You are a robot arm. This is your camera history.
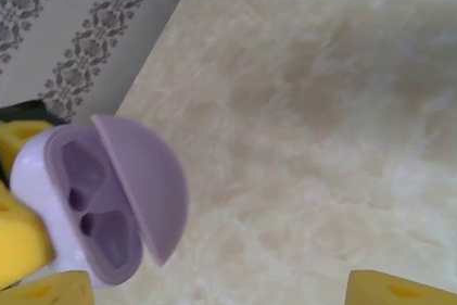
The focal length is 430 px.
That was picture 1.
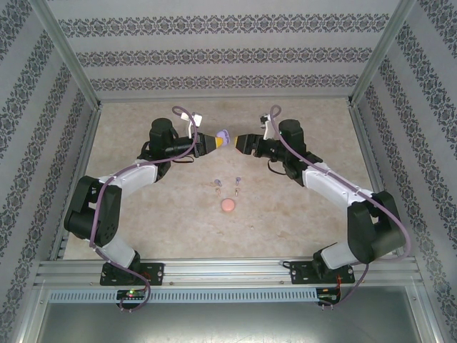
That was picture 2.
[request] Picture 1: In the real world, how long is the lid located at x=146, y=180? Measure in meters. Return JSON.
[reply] {"estimate_m": 0.040}
